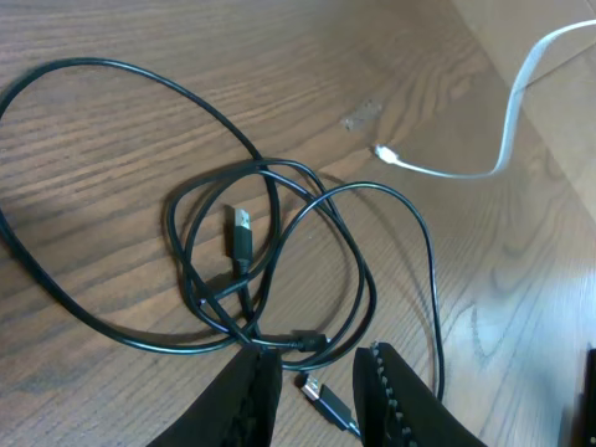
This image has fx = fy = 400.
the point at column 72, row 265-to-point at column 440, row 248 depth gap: 19.8 cm
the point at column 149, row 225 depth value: 23.4 cm
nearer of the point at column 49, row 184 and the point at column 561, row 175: the point at column 49, row 184
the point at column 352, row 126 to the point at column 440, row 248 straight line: 15.1 cm
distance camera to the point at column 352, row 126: 39.2 cm
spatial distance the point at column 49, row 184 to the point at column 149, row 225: 5.3 cm
